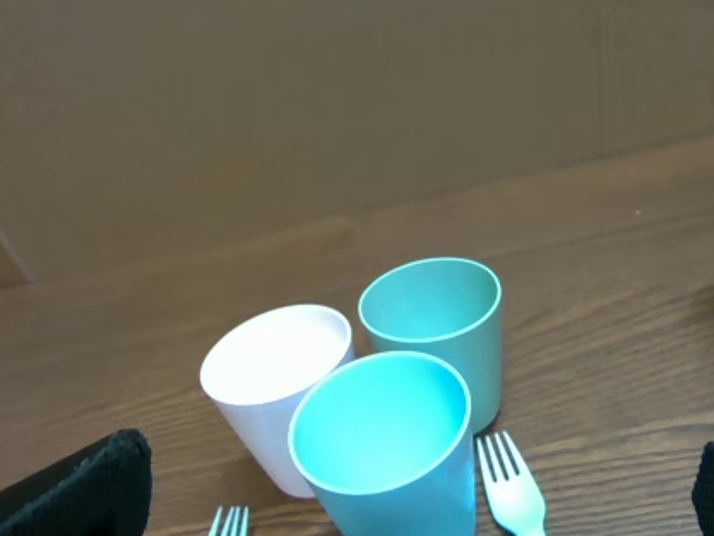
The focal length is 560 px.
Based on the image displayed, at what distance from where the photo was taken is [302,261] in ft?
1.808

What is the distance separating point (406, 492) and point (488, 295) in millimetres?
125

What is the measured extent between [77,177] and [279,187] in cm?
20.2

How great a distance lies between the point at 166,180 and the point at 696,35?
56.2 cm

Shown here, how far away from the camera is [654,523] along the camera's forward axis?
23.6 cm

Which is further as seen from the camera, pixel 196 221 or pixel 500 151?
pixel 196 221

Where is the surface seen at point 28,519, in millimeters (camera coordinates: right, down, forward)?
(-39, 31, 73)

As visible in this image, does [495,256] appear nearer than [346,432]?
No

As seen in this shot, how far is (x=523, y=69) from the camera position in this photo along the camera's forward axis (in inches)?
21.24

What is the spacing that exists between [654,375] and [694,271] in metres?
0.117

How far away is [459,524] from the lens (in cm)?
22.8

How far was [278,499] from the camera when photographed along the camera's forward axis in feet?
1.021

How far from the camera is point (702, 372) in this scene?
0.299 metres

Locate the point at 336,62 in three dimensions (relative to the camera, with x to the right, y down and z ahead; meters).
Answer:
(-0.019, -0.199, 0.542)

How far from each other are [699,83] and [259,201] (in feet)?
1.591

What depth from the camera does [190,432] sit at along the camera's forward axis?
0.378 meters

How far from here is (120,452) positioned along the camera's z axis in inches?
3.62

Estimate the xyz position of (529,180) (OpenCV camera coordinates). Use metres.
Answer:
(0.187, -0.094, 0.582)

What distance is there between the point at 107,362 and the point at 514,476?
35.3 cm

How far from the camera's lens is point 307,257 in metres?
0.555

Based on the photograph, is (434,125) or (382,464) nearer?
(382,464)

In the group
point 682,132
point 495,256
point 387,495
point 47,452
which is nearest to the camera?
point 387,495

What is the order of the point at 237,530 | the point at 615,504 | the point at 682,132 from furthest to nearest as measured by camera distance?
the point at 682,132 → the point at 237,530 → the point at 615,504
